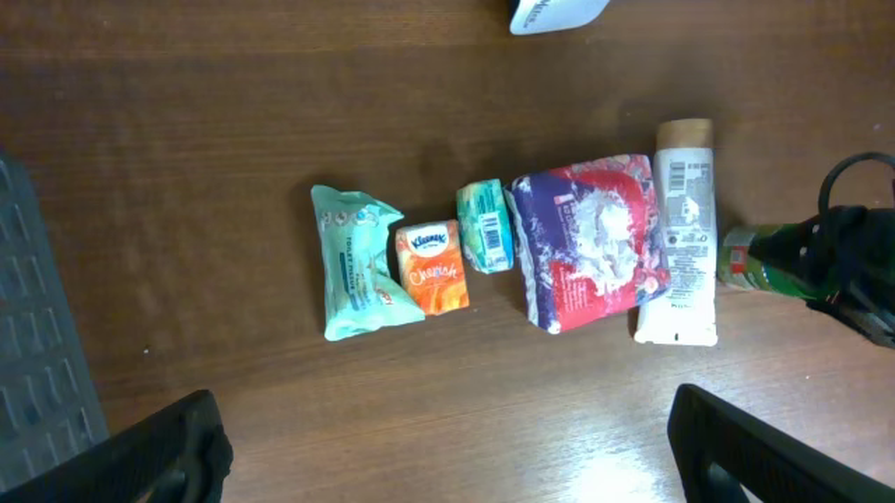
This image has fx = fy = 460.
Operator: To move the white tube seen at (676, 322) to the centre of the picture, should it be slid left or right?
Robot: Left.
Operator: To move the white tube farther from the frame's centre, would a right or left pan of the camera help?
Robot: Left.
